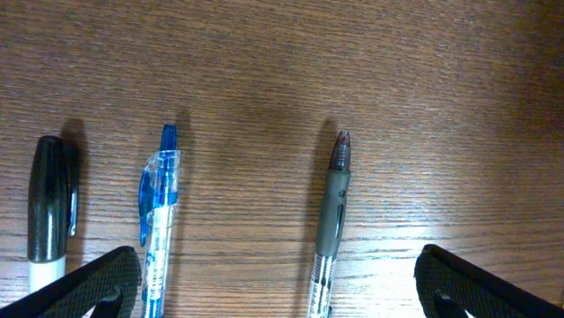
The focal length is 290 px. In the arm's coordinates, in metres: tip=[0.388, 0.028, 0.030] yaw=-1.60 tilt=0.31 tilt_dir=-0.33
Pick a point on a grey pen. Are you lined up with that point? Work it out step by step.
Grey pen: at (333, 204)
Where the gripper would land: (272, 217)
Offset right in the picture ≈ 0.027 m
Offset up in the picture ≈ 0.009 m
Picture right, in the arm's axes = (cos(yaw), sin(yaw)) = (cos(-1.60), sin(-1.60)) = (-0.029, -1.000)
Picture up, in the arm's axes = (-sin(yaw), cos(yaw)) = (1.000, -0.029)
Move = offset right * picture right + offset up * picture up = 0.027 * (-0.029, -1.000) + 0.009 * (1.000, -0.029) = (0.008, -0.027) m
New position = tip + move = (0.388, 0.028) + (0.008, -0.027) = (0.396, 0.001) m
Length of the move = sqrt(0.008^2 + (-0.027)^2) = 0.028 m
Lined up (within 0.02 m)? 0.028 >= 0.02, so no
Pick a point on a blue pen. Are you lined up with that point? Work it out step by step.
Blue pen: at (159, 179)
Where the gripper would land: (272, 217)
Offset right in the picture ≈ -0.047 m
Offset up in the picture ≈ 0.021 m
Picture right, in the arm's axes = (cos(yaw), sin(yaw)) = (cos(-1.60), sin(-1.60)) = (-0.029, -1.000)
Picture up, in the arm's axes = (-sin(yaw), cos(yaw)) = (1.000, -0.029)
Move = offset right * picture right + offset up * picture up = -0.047 * (-0.029, -1.000) + 0.021 * (1.000, -0.029) = (0.022, 0.046) m
New position = tip + move = (0.388, 0.028) + (0.022, 0.046) = (0.410, 0.074) m
Length of the move = sqrt(0.022^2 + 0.046^2) = 0.051 m
Lined up (within 0.02 m)? 0.051 >= 0.02, so no
